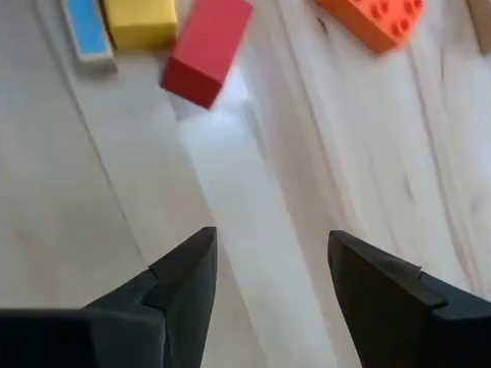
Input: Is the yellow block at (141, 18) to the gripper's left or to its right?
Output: left
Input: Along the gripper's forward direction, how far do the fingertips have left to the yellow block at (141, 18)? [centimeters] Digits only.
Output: 6.8
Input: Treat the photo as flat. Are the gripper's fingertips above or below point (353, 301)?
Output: above
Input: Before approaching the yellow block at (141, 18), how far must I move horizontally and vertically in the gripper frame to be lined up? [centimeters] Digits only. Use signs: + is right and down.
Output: (-5.6, -7.4)
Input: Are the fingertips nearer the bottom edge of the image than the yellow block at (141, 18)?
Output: yes
